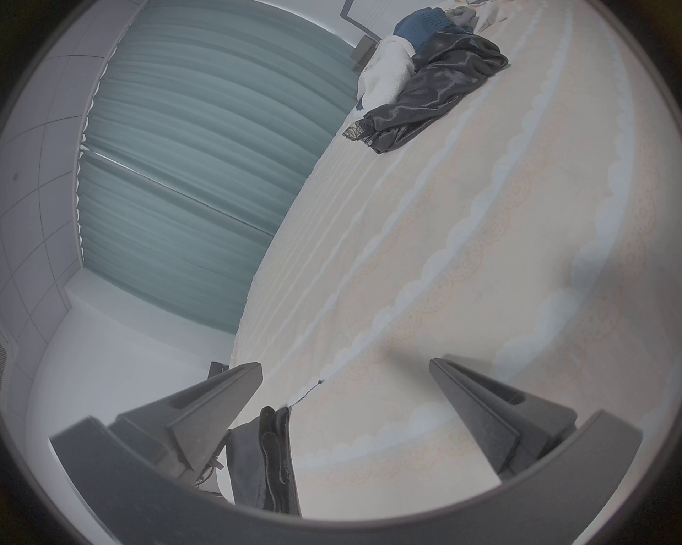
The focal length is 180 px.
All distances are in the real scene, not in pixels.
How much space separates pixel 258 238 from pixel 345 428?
1.732 metres

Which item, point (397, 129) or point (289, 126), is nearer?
point (397, 129)

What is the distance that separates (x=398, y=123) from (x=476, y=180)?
0.539ft

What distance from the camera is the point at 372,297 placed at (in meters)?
0.163

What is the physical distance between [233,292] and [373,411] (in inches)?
84.75

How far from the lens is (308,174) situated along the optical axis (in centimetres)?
137.8

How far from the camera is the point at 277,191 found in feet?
4.626

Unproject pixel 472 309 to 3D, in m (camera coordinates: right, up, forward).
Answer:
(0.073, -0.020, 0.088)

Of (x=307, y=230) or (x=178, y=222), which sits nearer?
(x=307, y=230)

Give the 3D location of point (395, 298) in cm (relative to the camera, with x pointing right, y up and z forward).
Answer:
(4.3, -2.0, 13.9)

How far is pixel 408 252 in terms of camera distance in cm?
14.6

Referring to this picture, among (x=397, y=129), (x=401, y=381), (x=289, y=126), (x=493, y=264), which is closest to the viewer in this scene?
(x=493, y=264)

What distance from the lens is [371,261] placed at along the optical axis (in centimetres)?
18.5

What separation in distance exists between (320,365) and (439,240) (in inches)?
6.64

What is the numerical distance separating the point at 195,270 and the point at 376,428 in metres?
2.162

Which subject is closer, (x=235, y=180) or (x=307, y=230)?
(x=307, y=230)

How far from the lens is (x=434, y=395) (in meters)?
0.084

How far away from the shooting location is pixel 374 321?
0.149 m

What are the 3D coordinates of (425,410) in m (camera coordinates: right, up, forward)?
(0.048, -0.078, 0.084)

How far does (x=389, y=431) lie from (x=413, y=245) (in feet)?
0.449

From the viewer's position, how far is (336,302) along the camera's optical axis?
0.212 meters

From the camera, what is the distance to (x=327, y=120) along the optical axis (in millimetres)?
1157

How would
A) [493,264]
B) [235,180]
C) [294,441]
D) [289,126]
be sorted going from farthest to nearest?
[235,180], [289,126], [294,441], [493,264]
